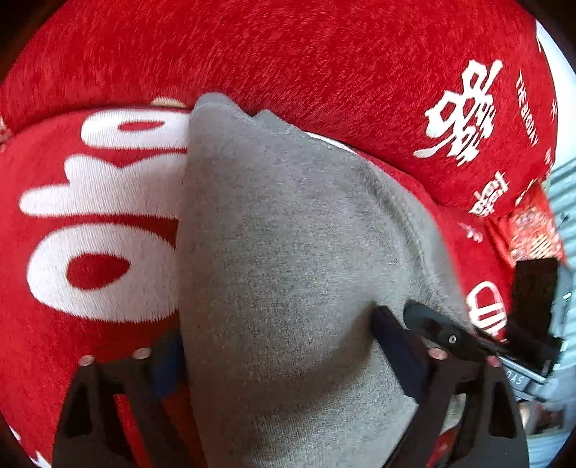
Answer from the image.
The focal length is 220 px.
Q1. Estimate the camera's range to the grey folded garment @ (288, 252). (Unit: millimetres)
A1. 113 mm

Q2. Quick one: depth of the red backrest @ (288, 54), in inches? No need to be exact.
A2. 5 in

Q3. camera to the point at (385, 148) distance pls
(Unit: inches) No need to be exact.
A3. 10 in

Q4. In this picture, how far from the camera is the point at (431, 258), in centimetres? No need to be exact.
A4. 16 cm

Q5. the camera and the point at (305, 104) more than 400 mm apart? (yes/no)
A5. No

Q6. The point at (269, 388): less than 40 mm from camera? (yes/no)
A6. No

